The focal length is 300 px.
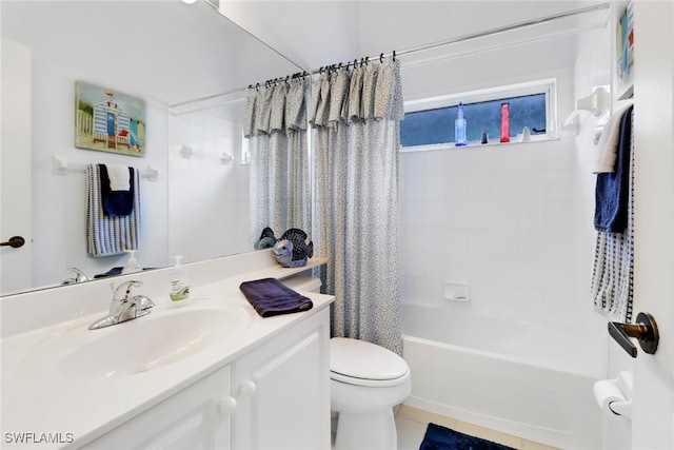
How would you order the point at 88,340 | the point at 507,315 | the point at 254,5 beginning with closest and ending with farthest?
the point at 88,340, the point at 254,5, the point at 507,315

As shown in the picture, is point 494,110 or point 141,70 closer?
point 141,70

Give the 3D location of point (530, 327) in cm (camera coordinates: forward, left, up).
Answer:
(202, -130, -69)

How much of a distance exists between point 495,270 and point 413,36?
1790mm

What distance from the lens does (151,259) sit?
113 cm

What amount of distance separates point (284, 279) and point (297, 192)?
1.84 ft

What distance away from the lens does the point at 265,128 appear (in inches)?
68.7

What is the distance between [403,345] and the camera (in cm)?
181

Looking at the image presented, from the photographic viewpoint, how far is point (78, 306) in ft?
2.93

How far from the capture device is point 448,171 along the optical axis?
2244mm

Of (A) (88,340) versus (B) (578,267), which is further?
(B) (578,267)

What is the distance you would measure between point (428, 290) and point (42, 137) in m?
2.29

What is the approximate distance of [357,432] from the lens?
4.70ft

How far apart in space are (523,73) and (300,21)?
60.2 inches

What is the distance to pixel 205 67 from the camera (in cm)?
139

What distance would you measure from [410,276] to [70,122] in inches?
86.0

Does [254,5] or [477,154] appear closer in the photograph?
[254,5]

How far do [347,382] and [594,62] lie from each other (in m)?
1.99

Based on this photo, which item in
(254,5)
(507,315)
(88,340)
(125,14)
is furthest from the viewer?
(507,315)

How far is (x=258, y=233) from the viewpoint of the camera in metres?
1.70

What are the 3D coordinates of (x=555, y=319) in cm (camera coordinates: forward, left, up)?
(198, -144, -62)

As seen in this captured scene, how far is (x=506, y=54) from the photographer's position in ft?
6.64

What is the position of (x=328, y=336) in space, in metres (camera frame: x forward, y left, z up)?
(1.14, 0.03, -0.42)
